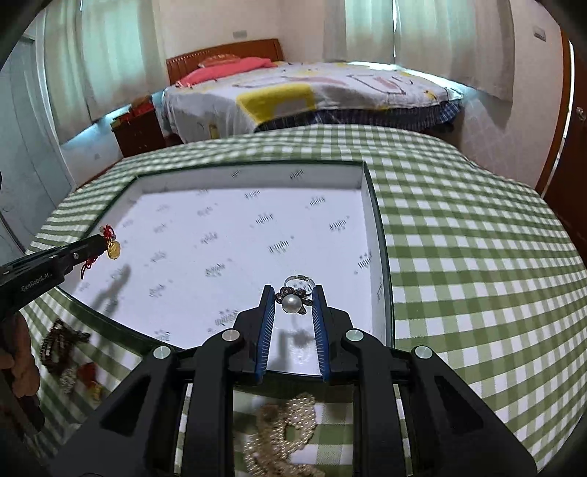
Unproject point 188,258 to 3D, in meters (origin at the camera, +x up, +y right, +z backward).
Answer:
(-0.021, -0.100, -0.198)

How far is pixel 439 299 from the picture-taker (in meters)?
0.147

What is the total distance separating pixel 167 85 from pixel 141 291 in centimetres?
243.4

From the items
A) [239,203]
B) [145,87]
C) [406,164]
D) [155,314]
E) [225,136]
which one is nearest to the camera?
[155,314]

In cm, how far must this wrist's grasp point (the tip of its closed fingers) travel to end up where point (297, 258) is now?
6.1

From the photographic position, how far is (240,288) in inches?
6.77

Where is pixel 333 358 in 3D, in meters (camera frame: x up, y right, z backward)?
(-0.040, 0.013, -0.066)

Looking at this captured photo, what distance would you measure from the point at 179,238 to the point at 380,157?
11.01 inches

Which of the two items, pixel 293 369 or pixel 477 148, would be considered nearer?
pixel 293 369

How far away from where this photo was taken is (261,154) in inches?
12.63

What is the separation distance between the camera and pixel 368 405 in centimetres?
4.3

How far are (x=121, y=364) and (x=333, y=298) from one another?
184 mm

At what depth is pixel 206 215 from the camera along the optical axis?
241 millimetres

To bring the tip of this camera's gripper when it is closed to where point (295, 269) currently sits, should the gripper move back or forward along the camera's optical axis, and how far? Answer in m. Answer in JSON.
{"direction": "forward", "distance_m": 0.051}

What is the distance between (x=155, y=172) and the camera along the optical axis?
0.916 feet

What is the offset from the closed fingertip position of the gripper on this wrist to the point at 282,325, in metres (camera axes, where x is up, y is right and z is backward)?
(-0.025, -0.009, -0.018)

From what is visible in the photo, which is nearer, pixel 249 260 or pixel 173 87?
pixel 249 260

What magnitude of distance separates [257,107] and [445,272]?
0.525 meters

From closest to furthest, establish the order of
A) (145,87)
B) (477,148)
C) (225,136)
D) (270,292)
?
(270,292)
(225,136)
(477,148)
(145,87)

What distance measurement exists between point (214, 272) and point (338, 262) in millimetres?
105

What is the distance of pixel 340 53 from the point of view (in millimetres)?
1449

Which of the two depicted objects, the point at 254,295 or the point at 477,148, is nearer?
the point at 254,295

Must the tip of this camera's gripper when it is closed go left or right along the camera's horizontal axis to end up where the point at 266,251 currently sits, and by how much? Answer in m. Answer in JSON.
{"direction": "left", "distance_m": 0.025}

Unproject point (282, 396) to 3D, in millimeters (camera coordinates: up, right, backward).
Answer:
(-98, -7, -113)

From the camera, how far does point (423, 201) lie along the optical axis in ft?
0.760

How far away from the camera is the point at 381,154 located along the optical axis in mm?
296

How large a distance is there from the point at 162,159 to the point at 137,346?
1.280 feet
